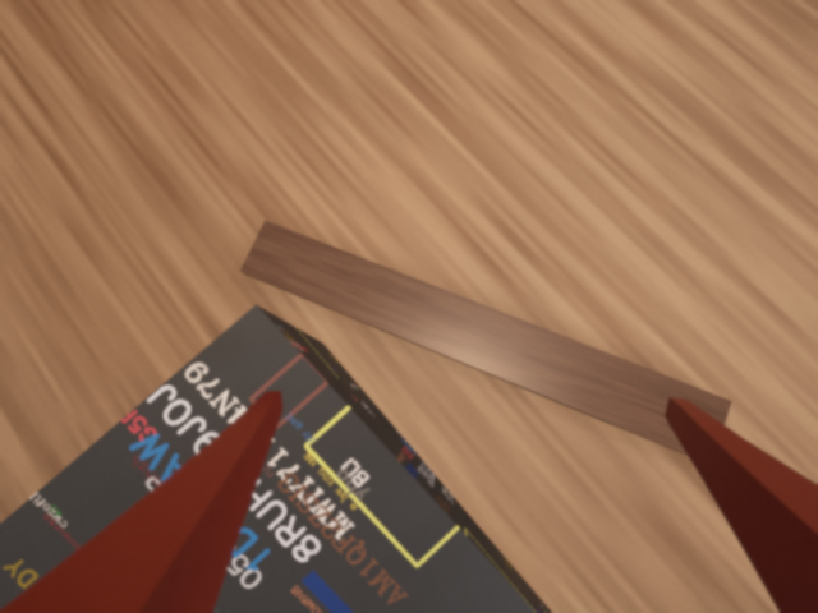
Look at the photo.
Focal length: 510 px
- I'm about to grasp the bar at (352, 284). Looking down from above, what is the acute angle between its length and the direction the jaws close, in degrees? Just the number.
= 22
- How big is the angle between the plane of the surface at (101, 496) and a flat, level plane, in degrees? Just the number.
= 17
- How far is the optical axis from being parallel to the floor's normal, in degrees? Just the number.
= 13
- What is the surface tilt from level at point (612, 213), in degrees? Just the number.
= 0
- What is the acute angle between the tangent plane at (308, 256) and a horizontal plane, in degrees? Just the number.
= 0
